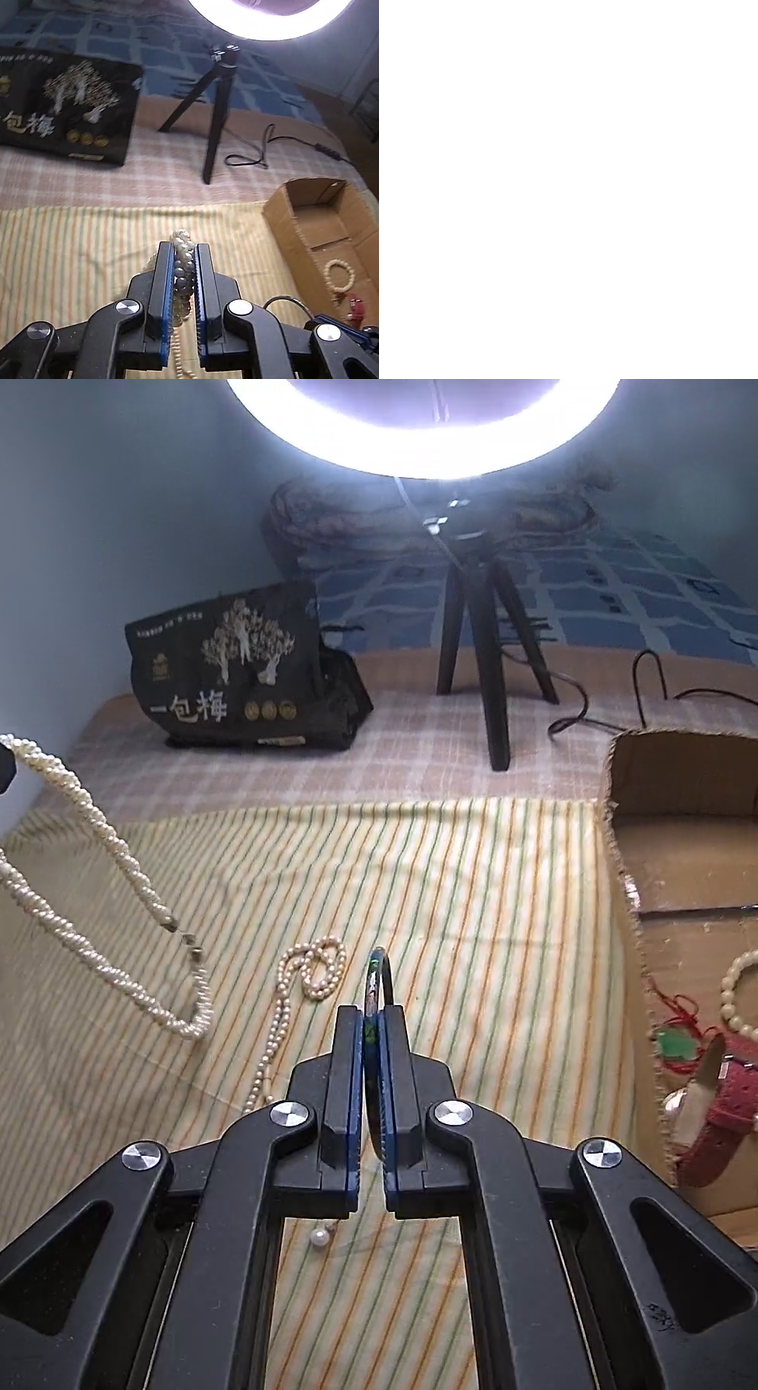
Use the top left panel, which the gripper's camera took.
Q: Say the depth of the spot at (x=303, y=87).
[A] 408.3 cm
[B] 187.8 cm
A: B
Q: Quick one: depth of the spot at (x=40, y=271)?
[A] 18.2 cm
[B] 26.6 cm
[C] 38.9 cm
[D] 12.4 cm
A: B
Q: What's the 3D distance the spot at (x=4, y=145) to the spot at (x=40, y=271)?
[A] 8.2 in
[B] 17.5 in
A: A
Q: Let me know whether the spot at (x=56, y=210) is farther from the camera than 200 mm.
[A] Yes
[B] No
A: A
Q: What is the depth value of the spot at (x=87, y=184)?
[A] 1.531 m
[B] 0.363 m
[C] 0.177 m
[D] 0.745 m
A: B
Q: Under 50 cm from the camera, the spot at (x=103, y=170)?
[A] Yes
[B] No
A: A
